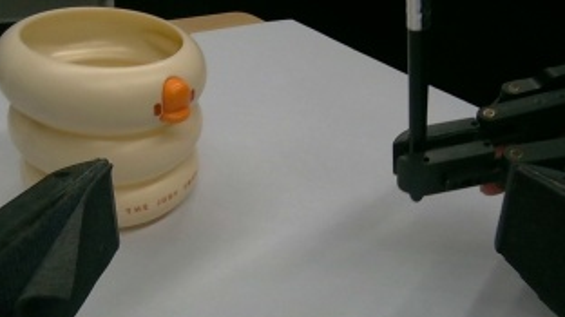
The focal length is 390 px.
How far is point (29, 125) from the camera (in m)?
0.188
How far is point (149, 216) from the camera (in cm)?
22.4
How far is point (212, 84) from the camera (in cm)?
38.9
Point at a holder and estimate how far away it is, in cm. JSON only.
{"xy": [102, 109], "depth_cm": 17.3}
